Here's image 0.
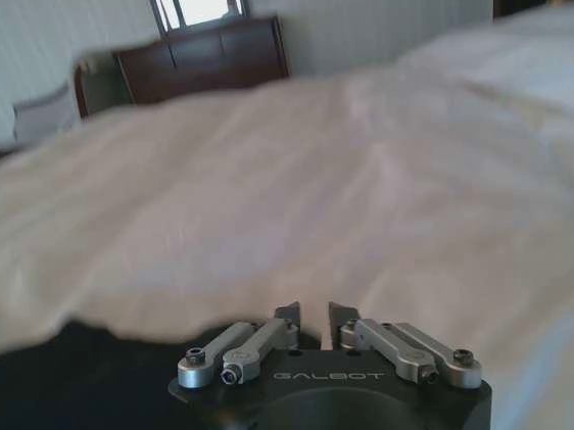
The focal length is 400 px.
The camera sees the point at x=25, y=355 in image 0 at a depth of 25.4cm.
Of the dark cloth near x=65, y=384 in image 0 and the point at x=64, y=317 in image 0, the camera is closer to the dark cloth near x=65, y=384 in image 0.
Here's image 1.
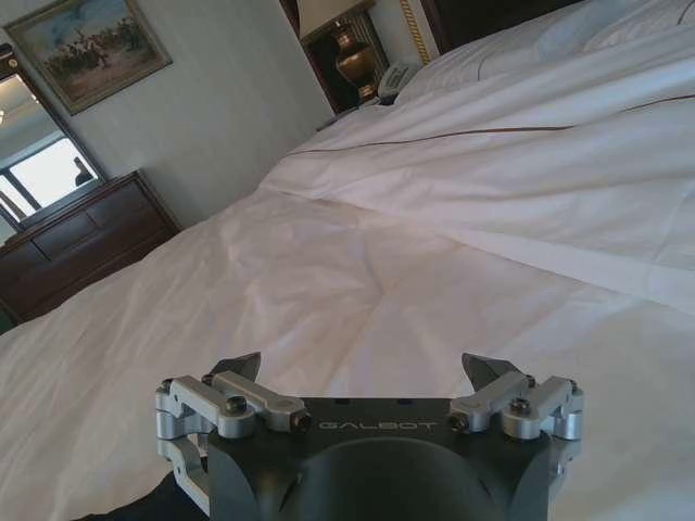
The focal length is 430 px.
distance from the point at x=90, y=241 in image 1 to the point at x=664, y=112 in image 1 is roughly 291.9cm
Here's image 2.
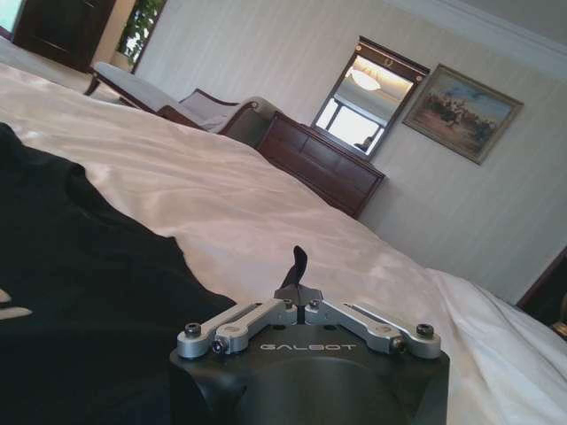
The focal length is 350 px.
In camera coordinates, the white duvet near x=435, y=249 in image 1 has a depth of 57.9cm.
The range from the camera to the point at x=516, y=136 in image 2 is 286.9cm.
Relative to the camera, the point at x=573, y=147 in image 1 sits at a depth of 42.2cm.
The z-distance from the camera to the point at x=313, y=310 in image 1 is 56.0cm.
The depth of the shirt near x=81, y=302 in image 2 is 29.3cm.
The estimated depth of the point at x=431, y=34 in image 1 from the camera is 187.1cm.
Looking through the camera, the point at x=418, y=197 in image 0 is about 37.6cm away.
